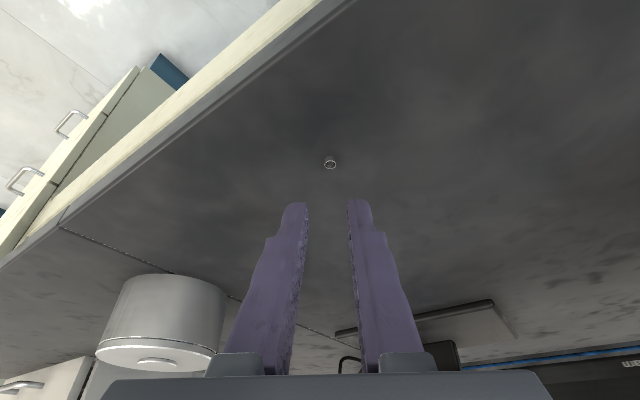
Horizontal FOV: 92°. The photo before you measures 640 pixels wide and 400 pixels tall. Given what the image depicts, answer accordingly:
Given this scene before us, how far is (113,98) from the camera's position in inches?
28.78

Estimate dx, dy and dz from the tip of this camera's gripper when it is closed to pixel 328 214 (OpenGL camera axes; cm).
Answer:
(0.2, -0.3, -6.3)

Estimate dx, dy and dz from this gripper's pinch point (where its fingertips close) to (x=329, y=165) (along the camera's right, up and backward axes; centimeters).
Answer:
(0.2, 2.9, -2.1)

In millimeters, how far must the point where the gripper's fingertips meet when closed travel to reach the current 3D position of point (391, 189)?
62

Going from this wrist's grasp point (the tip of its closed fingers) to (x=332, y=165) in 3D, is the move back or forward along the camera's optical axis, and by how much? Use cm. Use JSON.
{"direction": "forward", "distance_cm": 2.0}

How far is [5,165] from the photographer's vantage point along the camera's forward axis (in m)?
1.281

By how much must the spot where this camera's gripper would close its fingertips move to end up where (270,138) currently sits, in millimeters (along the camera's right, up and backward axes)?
(-32, 43, -6)

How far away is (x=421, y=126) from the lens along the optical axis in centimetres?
16.8

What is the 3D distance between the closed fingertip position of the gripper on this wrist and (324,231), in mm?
82

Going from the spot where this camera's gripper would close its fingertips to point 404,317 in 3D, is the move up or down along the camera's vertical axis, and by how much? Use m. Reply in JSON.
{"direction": "down", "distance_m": 0.024}

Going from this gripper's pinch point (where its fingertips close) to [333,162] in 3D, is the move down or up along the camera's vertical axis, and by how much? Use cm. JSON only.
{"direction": "up", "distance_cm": 3.1}

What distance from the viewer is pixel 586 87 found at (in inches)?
5.93

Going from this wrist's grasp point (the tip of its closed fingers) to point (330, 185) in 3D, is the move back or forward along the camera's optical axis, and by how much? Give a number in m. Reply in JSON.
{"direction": "forward", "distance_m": 0.037}

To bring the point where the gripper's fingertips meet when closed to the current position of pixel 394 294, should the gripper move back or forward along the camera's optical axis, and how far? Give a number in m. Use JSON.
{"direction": "back", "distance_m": 0.076}

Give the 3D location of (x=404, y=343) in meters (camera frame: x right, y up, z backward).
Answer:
(0.021, -0.035, -0.075)

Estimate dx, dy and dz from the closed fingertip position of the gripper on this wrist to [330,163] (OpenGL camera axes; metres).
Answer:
(0.002, 0.030, -0.018)

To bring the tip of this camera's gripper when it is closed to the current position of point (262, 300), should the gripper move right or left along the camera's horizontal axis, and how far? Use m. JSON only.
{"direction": "left", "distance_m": 0.022}
